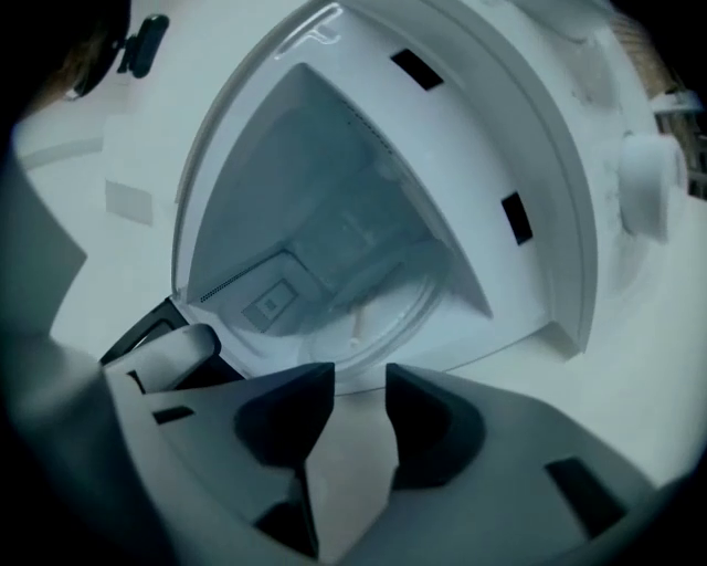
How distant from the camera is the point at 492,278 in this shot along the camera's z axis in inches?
2.86

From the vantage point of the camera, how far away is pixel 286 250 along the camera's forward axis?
39.0 cm

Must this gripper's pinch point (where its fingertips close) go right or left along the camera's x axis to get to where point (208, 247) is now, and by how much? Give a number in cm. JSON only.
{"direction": "left", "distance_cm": 13.8}

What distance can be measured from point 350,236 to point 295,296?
0.192 meters

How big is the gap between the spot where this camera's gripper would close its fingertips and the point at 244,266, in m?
0.266

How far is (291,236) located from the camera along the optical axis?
357 mm

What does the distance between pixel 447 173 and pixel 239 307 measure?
31.8 centimetres

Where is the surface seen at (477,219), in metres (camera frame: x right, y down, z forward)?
(0.054, -0.028, 0.062)

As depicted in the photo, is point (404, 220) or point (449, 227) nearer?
point (449, 227)

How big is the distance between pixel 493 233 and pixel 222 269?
0.289 m

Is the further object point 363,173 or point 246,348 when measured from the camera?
point 363,173

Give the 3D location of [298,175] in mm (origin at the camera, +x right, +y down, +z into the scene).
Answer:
(-66, -120, 162)

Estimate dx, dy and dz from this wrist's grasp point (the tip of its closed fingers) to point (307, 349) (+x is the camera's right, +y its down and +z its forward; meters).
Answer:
(-0.069, 0.050, 0.133)

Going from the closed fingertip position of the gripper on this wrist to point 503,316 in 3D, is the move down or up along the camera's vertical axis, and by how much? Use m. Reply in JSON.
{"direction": "up", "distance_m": 0.032}

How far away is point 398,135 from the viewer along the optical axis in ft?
0.179

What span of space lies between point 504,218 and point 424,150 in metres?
0.046

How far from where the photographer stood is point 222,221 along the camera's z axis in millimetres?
120

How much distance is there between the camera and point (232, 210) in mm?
120

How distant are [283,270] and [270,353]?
0.206 metres

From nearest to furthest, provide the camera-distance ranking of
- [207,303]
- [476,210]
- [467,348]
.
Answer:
1. [476,210]
2. [467,348]
3. [207,303]

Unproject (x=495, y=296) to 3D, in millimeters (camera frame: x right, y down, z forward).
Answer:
(76, 8, 77)

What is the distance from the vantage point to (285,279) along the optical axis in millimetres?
380

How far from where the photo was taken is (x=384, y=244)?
14.15 inches

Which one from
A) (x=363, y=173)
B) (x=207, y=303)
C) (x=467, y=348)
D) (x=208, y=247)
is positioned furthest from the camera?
(x=363, y=173)

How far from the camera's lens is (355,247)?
383mm

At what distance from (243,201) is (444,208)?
0.157 meters
